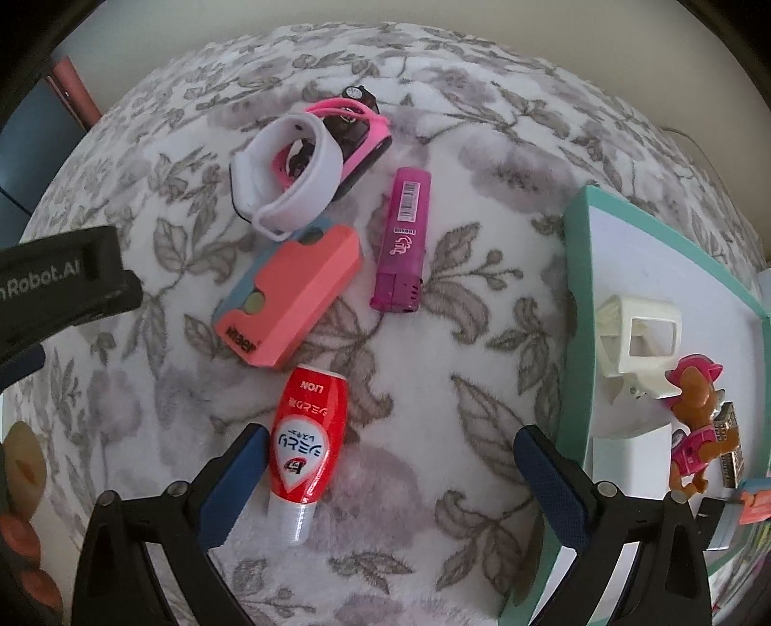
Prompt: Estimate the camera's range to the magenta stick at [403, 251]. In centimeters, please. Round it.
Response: 12 cm

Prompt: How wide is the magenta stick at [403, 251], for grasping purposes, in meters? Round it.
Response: 0.02 m

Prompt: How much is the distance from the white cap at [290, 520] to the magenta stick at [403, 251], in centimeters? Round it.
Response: 12 cm

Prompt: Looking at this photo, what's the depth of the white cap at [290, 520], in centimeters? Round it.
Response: 10 cm

